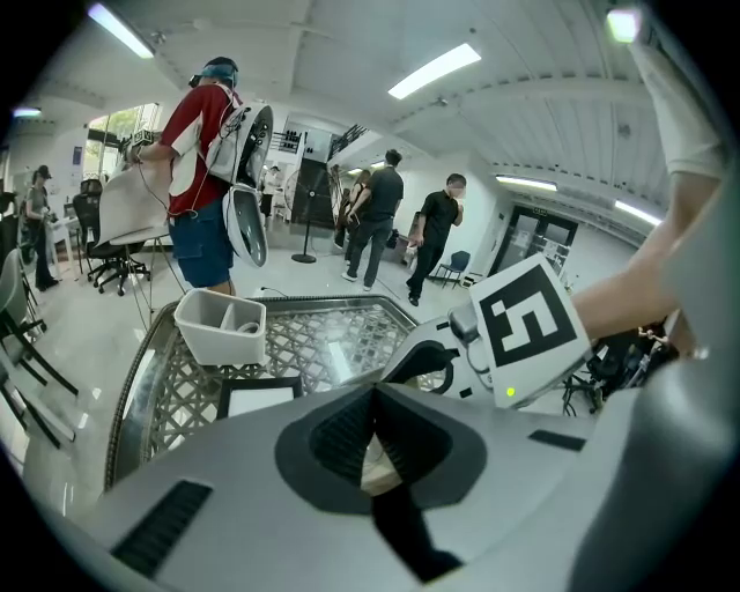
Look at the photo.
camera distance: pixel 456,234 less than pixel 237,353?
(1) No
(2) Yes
1
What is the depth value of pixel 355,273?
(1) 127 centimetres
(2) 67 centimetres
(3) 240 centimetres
3
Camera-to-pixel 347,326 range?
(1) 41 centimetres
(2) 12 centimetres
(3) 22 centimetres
1
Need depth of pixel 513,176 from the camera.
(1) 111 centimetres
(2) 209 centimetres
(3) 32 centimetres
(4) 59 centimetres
2
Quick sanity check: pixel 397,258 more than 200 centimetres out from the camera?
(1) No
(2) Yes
2
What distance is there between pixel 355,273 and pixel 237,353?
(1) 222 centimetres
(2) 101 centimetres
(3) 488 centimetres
1
